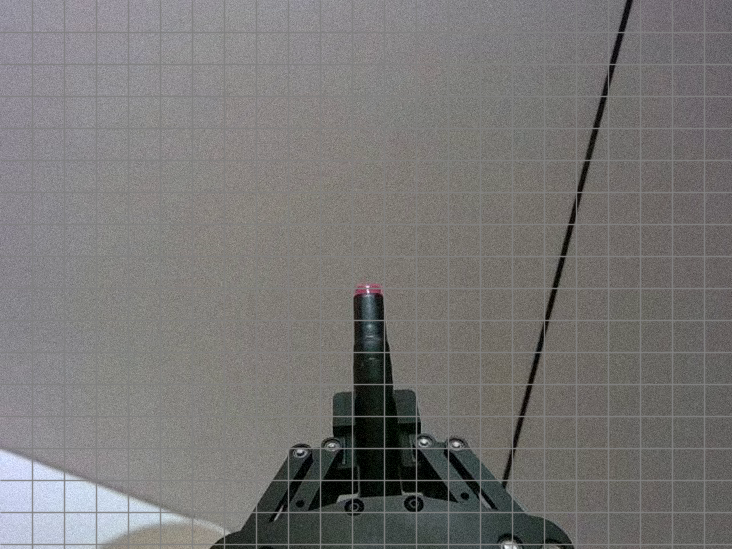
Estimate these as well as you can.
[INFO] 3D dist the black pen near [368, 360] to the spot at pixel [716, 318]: 258 mm
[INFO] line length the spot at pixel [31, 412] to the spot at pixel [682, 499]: 556 mm
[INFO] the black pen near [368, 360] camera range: 152 mm
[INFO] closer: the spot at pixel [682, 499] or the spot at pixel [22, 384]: the spot at pixel [682, 499]
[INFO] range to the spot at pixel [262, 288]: 362 mm
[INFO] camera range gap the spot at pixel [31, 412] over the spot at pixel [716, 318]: 154 mm
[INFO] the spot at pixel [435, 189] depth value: 319 mm
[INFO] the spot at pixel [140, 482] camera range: 416 mm
